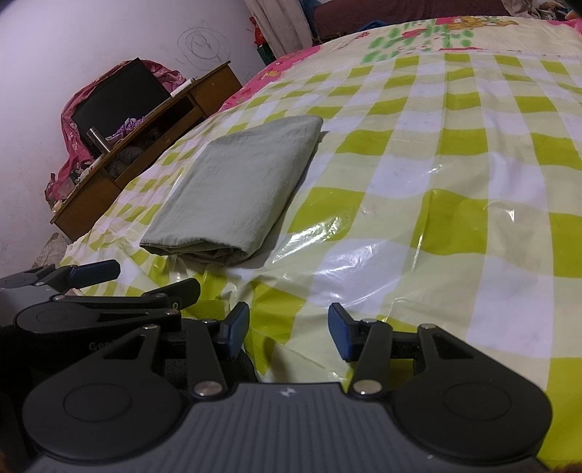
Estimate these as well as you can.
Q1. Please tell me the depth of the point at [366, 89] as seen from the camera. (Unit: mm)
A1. Roughly 410 millimeters from the viewpoint.

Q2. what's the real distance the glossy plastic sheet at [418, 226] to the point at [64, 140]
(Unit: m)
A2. That's roughly 1.815 meters.

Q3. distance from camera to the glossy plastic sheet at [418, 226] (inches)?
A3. The depth is 6.8 inches.

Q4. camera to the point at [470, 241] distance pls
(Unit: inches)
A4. 5.7 inches, roughly.

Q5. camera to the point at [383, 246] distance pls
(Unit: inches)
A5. The point at [383, 246] sits about 7.0 inches away.

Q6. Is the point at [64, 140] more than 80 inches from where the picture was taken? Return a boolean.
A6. false

